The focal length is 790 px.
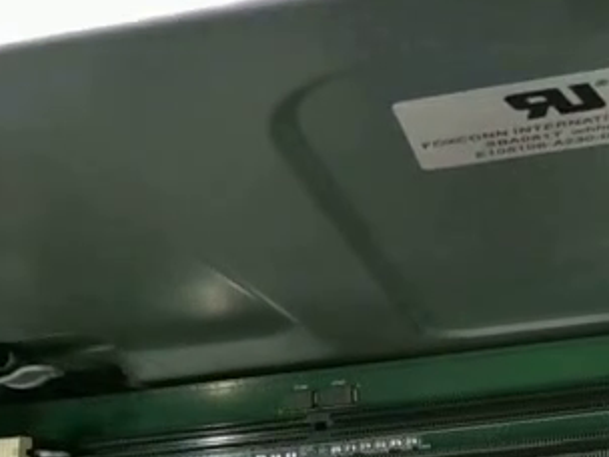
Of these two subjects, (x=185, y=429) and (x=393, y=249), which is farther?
(x=185, y=429)

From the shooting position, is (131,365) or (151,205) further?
(131,365)

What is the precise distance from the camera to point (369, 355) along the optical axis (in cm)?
18.0

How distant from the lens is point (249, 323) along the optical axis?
0.495 feet

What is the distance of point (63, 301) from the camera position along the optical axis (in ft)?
0.445

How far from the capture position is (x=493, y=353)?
0.172 metres

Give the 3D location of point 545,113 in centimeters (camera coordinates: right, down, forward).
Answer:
(2.4, -1.1, 7.5)

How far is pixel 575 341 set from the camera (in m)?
0.167

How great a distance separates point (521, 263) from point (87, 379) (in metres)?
0.114

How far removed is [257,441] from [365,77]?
13.0cm

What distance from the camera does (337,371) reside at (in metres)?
0.182

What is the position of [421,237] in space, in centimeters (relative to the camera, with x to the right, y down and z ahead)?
(1.6, 0.1, 10.8)

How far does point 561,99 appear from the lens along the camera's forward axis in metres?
0.072

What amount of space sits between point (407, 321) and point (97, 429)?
0.083 metres

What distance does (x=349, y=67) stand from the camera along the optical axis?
0.066m

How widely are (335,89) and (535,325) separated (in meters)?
0.113

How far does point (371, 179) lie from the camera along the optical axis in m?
0.089

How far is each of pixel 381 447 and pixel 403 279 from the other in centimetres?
6.1

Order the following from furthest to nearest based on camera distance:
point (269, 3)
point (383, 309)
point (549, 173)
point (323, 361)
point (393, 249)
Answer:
point (323, 361) → point (383, 309) → point (393, 249) → point (549, 173) → point (269, 3)

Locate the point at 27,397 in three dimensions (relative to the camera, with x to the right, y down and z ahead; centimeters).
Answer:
(-6.4, 4.0, 19.8)

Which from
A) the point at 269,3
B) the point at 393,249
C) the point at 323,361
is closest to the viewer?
the point at 269,3

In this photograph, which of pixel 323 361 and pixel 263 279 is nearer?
pixel 263 279
